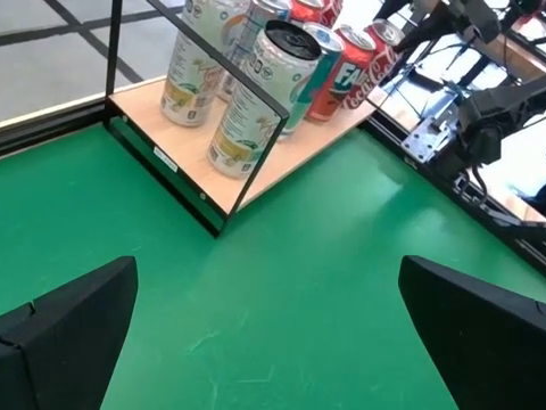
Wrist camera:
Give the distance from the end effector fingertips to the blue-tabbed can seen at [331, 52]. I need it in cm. Roughly 36 cm.
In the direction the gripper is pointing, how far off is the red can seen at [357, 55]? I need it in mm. Roughly 402 mm.
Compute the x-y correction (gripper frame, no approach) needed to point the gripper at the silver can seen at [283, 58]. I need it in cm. Right 3 cm and up 7 cm.
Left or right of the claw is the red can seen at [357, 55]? Right.
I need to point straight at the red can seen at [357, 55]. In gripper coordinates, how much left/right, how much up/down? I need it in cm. Right 14 cm and up 8 cm.
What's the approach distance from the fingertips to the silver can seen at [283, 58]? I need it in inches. Roughly 9 in.
